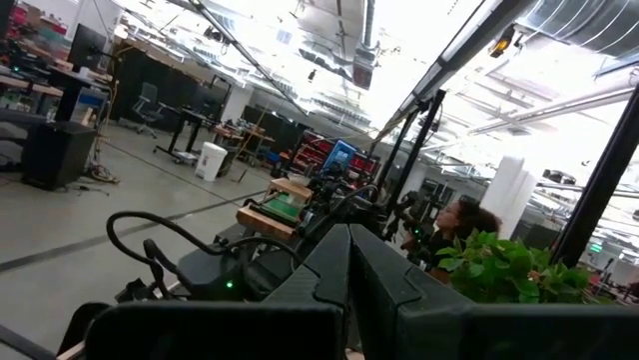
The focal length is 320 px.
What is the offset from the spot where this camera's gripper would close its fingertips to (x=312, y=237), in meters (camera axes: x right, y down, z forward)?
(-0.026, 0.070, 0.420)

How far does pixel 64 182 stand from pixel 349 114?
405.6cm

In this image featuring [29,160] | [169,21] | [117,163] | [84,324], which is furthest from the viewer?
[169,21]

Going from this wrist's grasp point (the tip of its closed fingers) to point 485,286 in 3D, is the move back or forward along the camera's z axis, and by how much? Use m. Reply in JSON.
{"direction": "forward", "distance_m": 0.416}

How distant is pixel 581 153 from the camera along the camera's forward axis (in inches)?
175.42

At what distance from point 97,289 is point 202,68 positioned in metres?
4.674

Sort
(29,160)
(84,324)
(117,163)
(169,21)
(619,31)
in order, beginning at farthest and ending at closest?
(169,21)
(117,163)
(29,160)
(619,31)
(84,324)

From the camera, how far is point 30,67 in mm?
3236

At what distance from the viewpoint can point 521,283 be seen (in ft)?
1.594

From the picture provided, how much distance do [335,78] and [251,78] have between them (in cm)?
154.4

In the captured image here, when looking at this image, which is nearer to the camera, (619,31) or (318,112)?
(619,31)

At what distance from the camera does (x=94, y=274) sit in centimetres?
225.8

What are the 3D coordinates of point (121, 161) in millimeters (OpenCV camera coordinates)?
(-3057, -324, 4902)

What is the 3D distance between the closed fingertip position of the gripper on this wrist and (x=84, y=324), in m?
0.695

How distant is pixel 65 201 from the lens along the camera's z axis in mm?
3041

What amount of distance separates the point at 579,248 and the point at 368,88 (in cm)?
502.2

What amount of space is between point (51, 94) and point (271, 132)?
10.821 ft

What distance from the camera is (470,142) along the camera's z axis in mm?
5204

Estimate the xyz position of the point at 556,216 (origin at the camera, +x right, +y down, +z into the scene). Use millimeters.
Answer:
(3646, 522, 4972)

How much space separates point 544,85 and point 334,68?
2.993 m

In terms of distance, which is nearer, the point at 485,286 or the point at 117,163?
the point at 485,286

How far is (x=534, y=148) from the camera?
4603 millimetres

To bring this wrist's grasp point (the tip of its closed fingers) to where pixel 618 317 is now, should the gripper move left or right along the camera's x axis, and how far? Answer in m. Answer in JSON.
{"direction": "right", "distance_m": 0.023}

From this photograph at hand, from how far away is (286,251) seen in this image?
49.8 cm

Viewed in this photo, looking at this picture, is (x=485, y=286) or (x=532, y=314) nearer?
(x=532, y=314)

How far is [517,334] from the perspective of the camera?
36 mm

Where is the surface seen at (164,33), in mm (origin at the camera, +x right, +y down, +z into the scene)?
(-2691, -2548, 5486)
